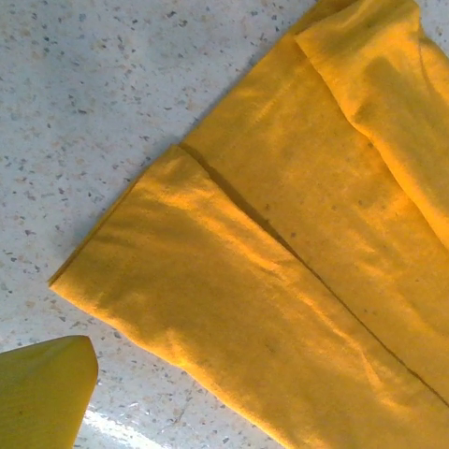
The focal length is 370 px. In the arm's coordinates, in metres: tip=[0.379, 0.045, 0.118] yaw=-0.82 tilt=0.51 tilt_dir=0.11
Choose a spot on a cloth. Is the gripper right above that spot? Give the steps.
Cloth: pixel (347, 224)
Going straight down, the gripper lands at: (213, 275)
Offset right in the picture: about 0.078 m
Offset up in the picture: about 0.026 m
Picture right, in the arm's axes = (cos(yaw), sin(yaw)) = (cos(-0.82), sin(-0.82)) = (0.682, -0.731)
Picture up, in the arm's axes = (-sin(yaw), cos(yaw)) = (0.731, 0.682)
Move = offset right * picture right + offset up * picture up = 0.078 * (0.682, -0.731) + 0.026 * (0.731, 0.682) = (0.072, -0.039) m
New position = tip + move = (0.379, 0.045) + (0.072, -0.039) = (0.451, 0.006) m
Length of the move = sqrt(0.072^2 + (-0.039)^2) = 0.082 m
Lined up (within 0.02 m)? 0.082 >= 0.02, so no
